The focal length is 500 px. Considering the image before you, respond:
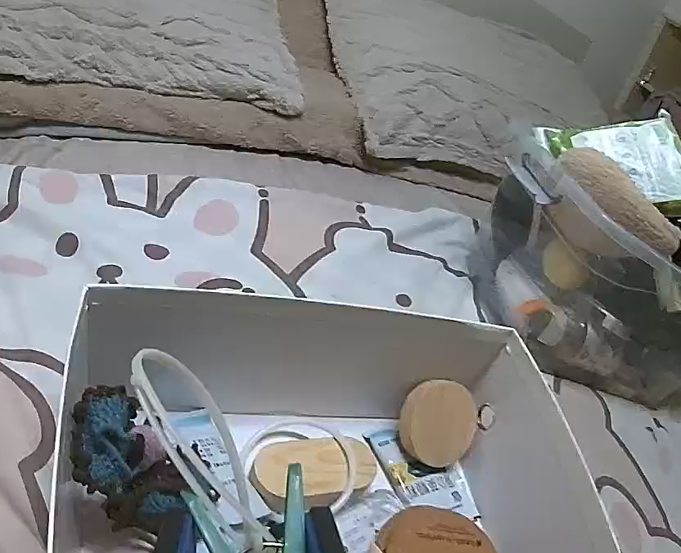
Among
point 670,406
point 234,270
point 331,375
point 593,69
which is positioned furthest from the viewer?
point 593,69

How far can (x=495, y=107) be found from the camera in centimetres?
83.7

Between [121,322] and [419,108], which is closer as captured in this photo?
[121,322]

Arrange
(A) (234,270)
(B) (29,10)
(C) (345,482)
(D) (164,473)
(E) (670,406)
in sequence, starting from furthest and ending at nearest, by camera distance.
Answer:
(E) (670,406) > (B) (29,10) > (A) (234,270) > (C) (345,482) > (D) (164,473)

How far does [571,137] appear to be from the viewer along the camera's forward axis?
19.89 inches

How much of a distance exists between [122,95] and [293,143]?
24.7 centimetres

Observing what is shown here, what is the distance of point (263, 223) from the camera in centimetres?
54.0

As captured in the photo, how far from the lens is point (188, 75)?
2.058 feet

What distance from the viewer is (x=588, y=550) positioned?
0.26 metres

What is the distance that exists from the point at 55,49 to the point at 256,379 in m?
0.53

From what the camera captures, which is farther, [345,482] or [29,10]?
[29,10]

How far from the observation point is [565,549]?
10.90 inches

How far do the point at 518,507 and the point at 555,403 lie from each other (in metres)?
0.08

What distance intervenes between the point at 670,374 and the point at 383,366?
1.602 ft

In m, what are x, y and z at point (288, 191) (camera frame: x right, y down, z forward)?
(-0.058, -0.101, 0.590)

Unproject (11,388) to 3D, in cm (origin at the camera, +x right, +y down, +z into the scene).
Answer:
(-23.0, 7.0, 29.2)

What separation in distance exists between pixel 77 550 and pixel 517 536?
11.90 inches

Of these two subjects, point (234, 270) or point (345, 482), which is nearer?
point (345, 482)

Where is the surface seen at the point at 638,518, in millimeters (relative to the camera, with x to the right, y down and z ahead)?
(341, 231, 434)

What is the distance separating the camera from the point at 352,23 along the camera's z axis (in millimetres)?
857

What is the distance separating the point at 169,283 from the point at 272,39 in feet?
1.69

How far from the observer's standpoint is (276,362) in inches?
12.91

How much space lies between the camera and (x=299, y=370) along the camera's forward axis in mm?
338
